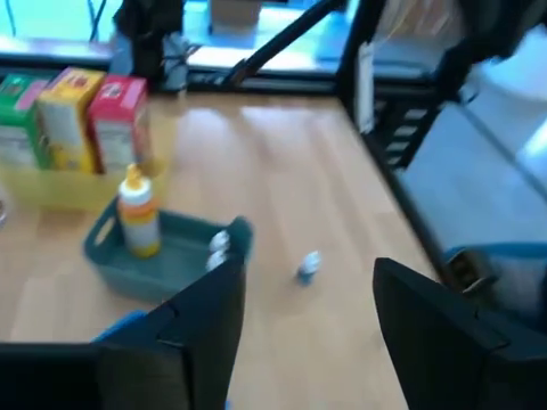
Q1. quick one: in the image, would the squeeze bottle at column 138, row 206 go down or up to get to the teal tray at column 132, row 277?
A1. down

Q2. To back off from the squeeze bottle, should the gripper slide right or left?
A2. right

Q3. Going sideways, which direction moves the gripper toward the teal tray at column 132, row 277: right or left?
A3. left

